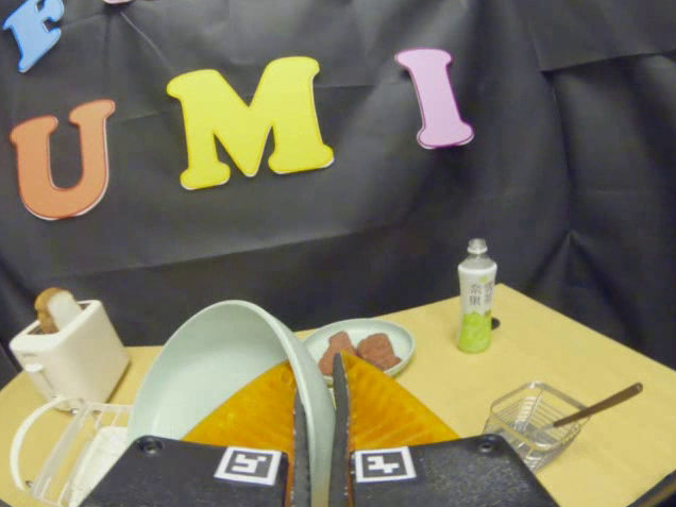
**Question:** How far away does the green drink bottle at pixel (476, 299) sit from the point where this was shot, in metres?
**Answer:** 0.496

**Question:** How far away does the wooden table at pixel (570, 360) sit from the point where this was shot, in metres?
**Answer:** 0.414

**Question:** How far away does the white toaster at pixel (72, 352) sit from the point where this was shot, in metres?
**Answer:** 0.371

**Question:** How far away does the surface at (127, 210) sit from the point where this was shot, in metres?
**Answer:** 0.623

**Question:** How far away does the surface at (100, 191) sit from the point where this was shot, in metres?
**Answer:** 0.597

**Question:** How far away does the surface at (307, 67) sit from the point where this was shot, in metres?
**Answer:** 0.642

